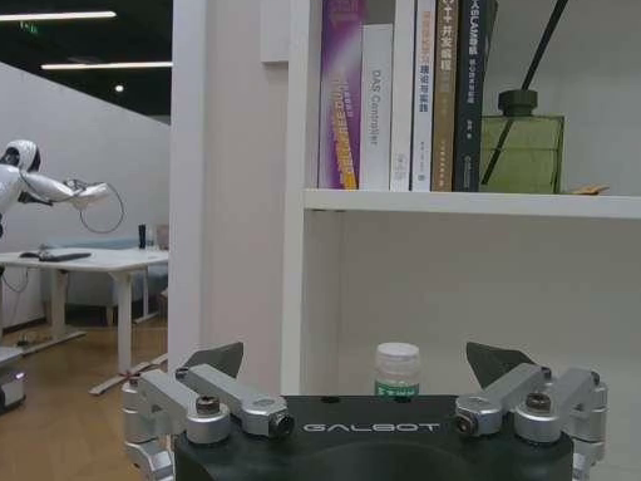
Operator: How far does the camera sit from the point at (113,366) in meters? Return JSON.
Robot: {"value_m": 3.25}
Operator: I want to know how far the point at (302,126) is from the camera. Answer in meters. Return JSON.
Robot: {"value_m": 0.45}
Operator: Tell me how far into the scene the point at (48,107) sits, measured from the camera. Answer in meters. Return JSON.
Robot: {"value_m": 4.27}
Operator: depth check: the point at (43,421) beyond the point at (314,314)? Return JSON.
Robot: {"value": true}
